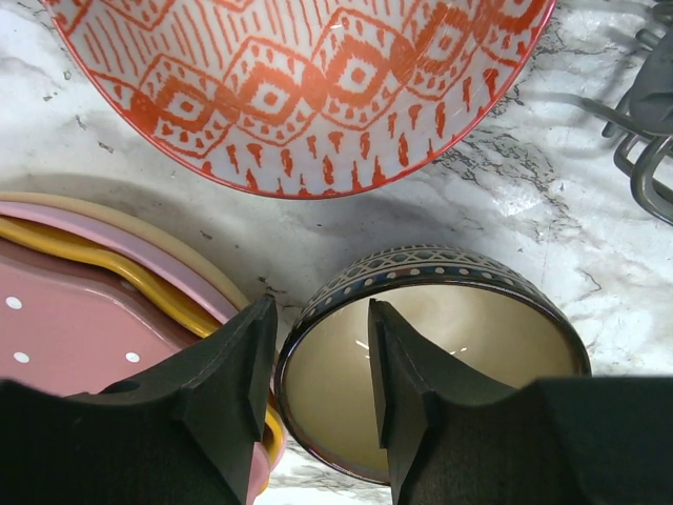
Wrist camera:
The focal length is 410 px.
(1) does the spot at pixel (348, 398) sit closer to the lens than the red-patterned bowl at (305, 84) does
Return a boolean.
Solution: False
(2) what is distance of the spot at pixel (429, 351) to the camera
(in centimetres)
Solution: About 9.5 cm from the camera.
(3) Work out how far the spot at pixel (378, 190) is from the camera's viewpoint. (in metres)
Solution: About 0.173 m from the camera.
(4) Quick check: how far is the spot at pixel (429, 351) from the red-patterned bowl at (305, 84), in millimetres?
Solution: Around 95 mm.
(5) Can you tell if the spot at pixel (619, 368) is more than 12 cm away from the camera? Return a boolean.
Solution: True
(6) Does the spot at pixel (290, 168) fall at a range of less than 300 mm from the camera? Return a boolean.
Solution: True
